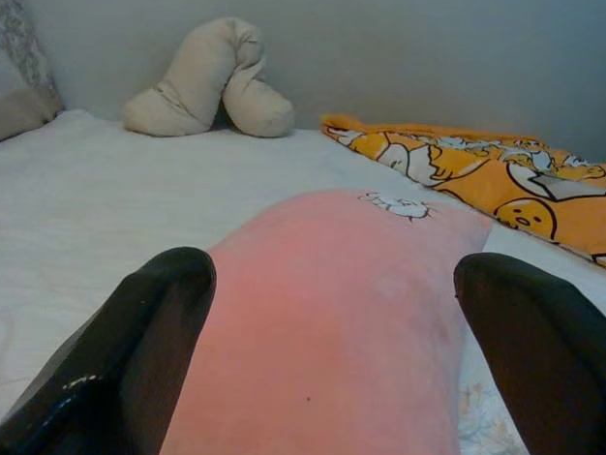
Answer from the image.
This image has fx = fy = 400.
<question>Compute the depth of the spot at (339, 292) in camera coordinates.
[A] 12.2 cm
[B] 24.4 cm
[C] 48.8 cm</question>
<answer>B</answer>
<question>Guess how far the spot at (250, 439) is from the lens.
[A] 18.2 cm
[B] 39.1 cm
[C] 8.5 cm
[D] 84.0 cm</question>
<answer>A</answer>
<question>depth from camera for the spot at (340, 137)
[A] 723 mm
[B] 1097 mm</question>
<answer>B</answer>
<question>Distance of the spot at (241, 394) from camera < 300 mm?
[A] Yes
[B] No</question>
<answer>A</answer>
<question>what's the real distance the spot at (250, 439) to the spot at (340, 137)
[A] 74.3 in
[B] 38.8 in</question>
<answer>B</answer>
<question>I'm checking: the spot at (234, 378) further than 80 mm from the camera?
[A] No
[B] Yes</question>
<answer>B</answer>
